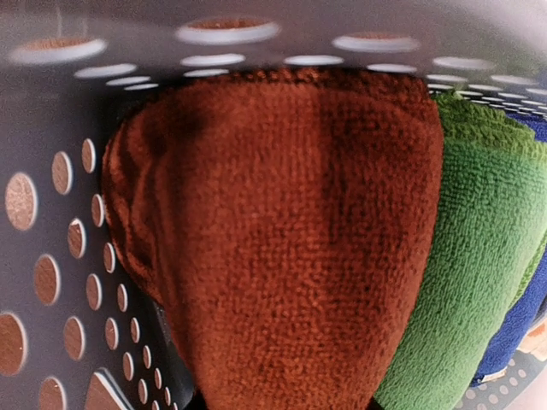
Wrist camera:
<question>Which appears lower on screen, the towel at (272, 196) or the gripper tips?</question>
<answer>In the camera image, the gripper tips appear lower than the towel at (272, 196).</answer>
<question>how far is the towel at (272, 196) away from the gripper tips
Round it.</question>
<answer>Straight-line range from the fingertips to the towel at (272, 196): 7 cm.</answer>
